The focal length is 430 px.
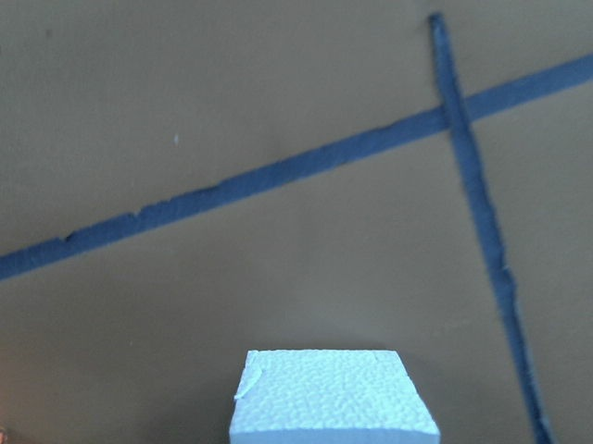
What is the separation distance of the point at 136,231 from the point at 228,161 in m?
0.048

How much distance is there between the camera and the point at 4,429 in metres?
0.187

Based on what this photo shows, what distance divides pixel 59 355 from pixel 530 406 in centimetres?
20.1

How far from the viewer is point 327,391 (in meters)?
0.145

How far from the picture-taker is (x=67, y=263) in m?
0.181

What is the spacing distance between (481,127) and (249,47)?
97 millimetres

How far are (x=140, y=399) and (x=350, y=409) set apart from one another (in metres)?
0.100

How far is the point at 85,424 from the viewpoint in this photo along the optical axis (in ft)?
0.612

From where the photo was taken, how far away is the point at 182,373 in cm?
18.3

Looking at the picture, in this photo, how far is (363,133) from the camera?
0.172 meters

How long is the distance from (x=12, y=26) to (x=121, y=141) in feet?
0.207

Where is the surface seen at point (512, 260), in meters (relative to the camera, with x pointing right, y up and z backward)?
(0.088, -0.015, -0.175)

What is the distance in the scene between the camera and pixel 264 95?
0.564 feet

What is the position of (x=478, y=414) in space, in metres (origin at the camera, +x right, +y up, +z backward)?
(0.076, -0.080, -0.181)

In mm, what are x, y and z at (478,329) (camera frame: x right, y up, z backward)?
(75, -44, -178)

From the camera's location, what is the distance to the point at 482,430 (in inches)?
7.15

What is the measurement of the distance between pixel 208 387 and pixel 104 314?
54 millimetres

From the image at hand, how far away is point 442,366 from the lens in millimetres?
180
